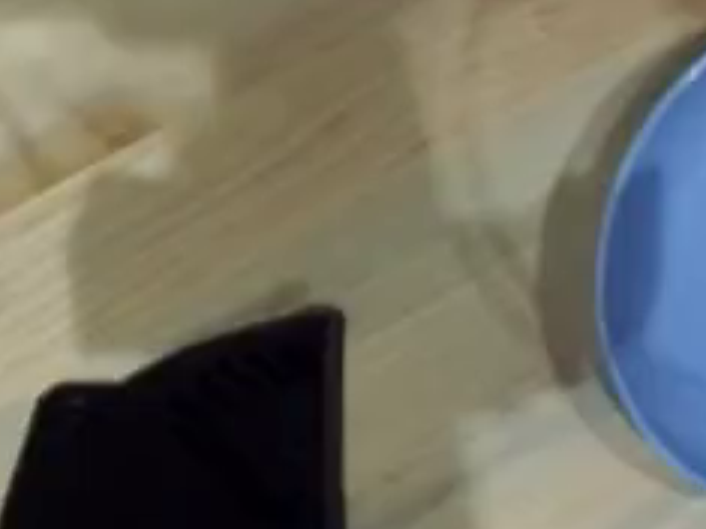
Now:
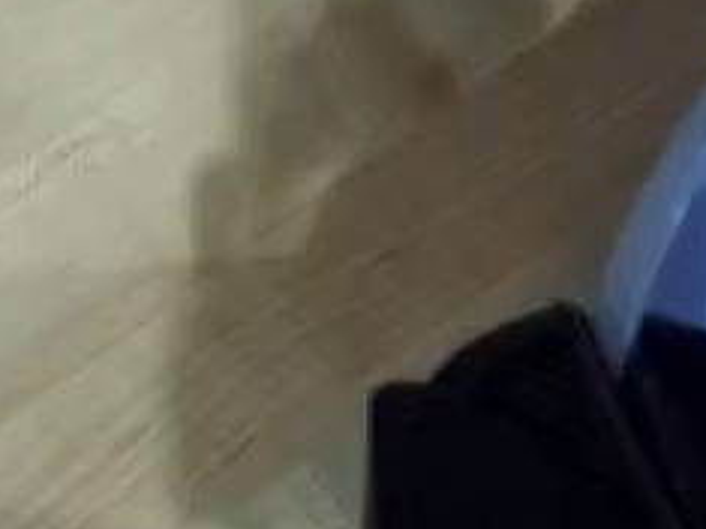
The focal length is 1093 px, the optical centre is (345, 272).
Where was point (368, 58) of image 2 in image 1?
out of view
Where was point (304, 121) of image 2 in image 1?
out of view
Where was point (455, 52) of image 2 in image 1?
out of view
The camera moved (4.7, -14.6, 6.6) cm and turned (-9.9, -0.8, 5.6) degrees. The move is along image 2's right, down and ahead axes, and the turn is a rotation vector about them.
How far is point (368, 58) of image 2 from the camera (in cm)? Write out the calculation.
Same point in image 1: out of view, so can't triangulate
Depth: about 25.3 cm
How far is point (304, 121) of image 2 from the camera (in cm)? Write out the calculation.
Same point in image 1: out of view, so can't triangulate
Depth: about 25.5 cm
